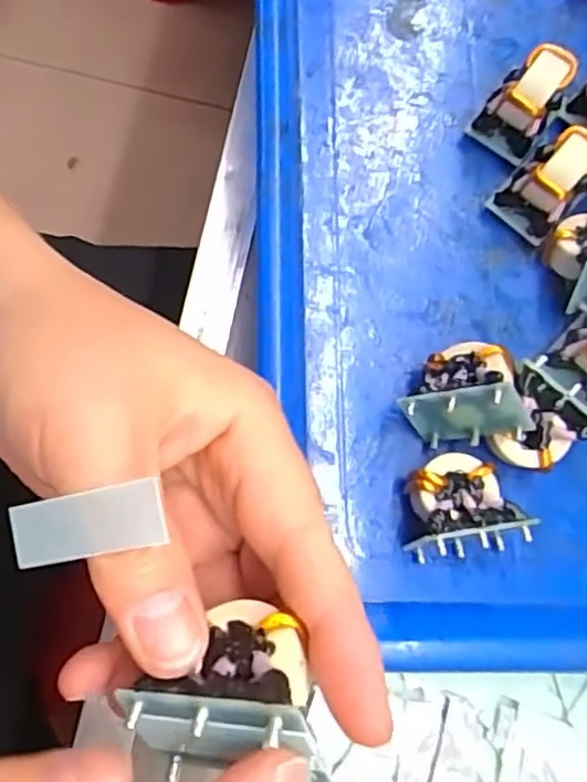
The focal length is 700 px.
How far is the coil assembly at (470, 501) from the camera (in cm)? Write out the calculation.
Endpoints: (409, 519), (537, 520)
True span ≈ 4.4 cm
Apparent span = √((537 − 409)² + (520 − 519)²) = 128 px
Depth = focal length × true span ÷ apparent span = 700 × 4.4 ÷ 128 = 24.1 cm
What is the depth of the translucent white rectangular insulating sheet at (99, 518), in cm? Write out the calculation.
Endpoints: (11, 537), (164, 509)
True span ≈ 3.3 cm
Apparent span = √((164 − 11)² + (537 − 509)²) = 156 px
Depth = focal length × true span ÷ apparent span = 700 × 3.3 ÷ 156 = 14.8 cm
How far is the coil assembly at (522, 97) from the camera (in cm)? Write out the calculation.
Endpoints: (560, 46), (490, 151)
True span ≈ 5.0 cm
Apparent span = √((560 − 490)² + (151 − 46)²) = 126 px
Depth = focal length × true span ÷ apparent span = 700 × 5.0 ÷ 126 = 27.8 cm
